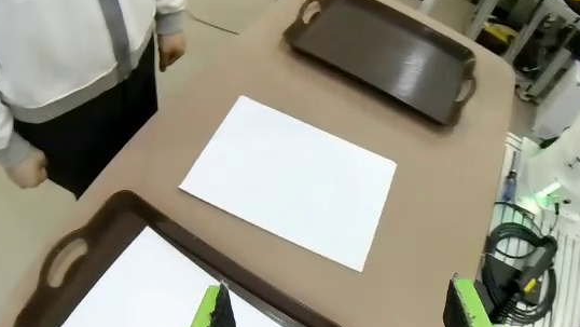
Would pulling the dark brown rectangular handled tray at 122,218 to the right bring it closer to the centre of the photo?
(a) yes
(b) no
a
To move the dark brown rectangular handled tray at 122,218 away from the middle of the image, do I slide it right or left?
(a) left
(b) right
a
